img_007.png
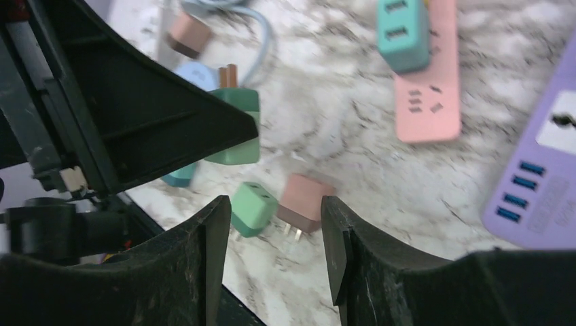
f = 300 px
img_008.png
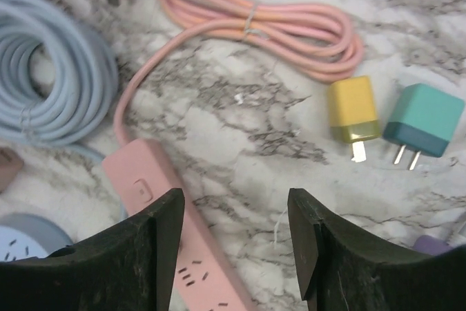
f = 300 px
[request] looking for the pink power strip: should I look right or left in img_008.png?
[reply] left
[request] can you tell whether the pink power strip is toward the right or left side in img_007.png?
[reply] right
